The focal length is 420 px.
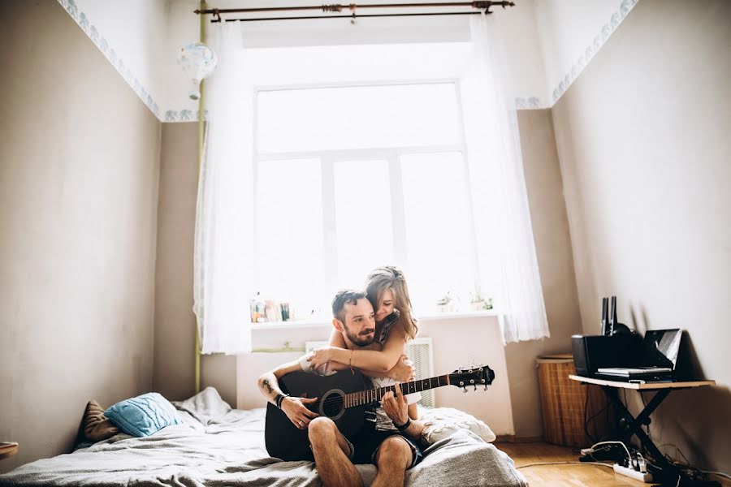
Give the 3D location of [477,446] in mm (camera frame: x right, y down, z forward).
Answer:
(414, 749, 1560)

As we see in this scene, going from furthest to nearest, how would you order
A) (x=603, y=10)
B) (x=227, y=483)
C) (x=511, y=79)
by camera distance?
1. (x=511, y=79)
2. (x=603, y=10)
3. (x=227, y=483)

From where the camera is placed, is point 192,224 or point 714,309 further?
point 192,224

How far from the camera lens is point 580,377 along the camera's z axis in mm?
2373

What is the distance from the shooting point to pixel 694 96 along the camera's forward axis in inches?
79.0

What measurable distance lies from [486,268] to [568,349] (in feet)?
2.61

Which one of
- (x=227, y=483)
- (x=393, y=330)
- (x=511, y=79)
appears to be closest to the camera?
(x=227, y=483)

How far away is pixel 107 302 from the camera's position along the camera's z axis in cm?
243

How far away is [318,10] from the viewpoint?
11.1ft

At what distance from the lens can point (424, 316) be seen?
9.73ft

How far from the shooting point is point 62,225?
2086 mm

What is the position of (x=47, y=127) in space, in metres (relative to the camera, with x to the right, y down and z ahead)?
(-1.50, -0.55, 2.00)

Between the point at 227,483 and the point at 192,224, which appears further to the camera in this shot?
the point at 192,224

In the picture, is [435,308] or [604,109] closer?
[604,109]

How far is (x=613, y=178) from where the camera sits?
105 inches

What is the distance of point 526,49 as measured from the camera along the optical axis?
3.45 m

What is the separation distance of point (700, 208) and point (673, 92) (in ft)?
1.98

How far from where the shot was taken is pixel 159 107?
128 inches

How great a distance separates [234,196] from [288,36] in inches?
53.8

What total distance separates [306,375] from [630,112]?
2.33 meters

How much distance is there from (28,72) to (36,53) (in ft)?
0.42

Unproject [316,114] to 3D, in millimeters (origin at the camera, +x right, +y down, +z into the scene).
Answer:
(-424, -1118, 3654)

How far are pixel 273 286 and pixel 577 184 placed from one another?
240 centimetres
